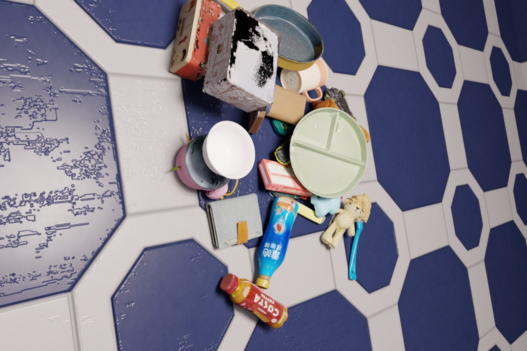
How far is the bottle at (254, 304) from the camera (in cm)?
98.7
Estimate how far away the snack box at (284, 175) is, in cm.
111.3
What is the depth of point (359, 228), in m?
1.265
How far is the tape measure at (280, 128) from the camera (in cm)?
114.8
